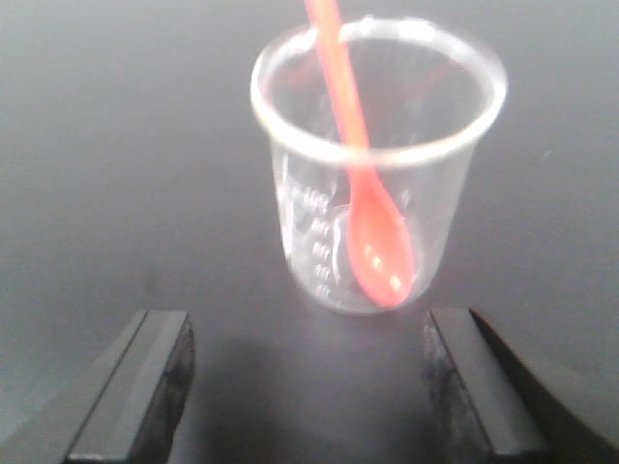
How far would I have to move to get from the spoon @ 372,233 to the surface at 104,105 in a straight line? Answer in a sentence. Answer: The straight-line distance between the spoon @ 372,233 and the surface at 104,105 is 17.3cm.
Depth reading at the spoon @ 372,233? Answer in a sentence. Answer: The distance between the lens and the spoon @ 372,233 is 14.1cm.
Tell me the distance from the viewpoint to the surface at 596,282. Answer in a sentence. Answer: From the viewpoint of this photo, the surface at 596,282 is 17.1cm away.
